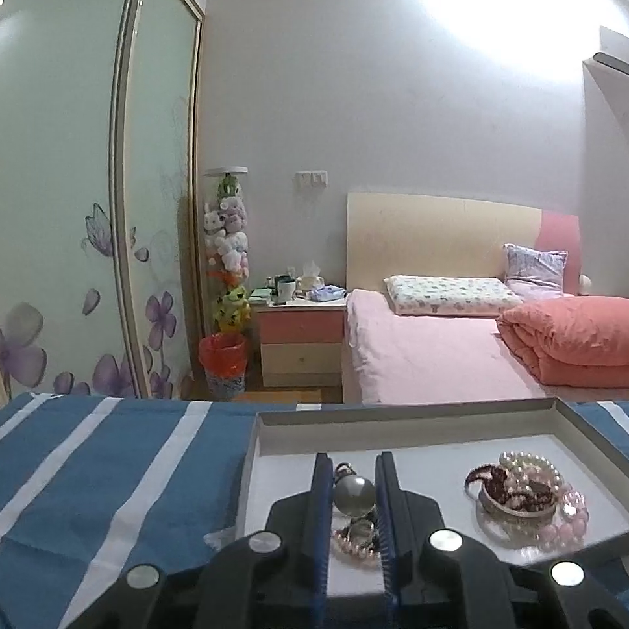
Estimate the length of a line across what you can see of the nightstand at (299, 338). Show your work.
Real size: about 47.1 cm
Opposite edges: (299, 297), (300, 386)
Apparent size = sqrt((300 - 299)^2 + (386 - 297)^2) = 89 px
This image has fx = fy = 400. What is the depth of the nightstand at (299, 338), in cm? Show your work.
Distance from the camera = focal length * real size / apparent size = 400 * 47.1 / 89 = 211.7 cm
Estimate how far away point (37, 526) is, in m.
0.234
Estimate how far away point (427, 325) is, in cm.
172.2
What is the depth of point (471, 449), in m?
0.376
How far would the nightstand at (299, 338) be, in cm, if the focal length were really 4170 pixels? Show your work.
Distance from the camera = focal length * real size / apparent size = 4170 * 47.1 / 89 = 2206.8 cm
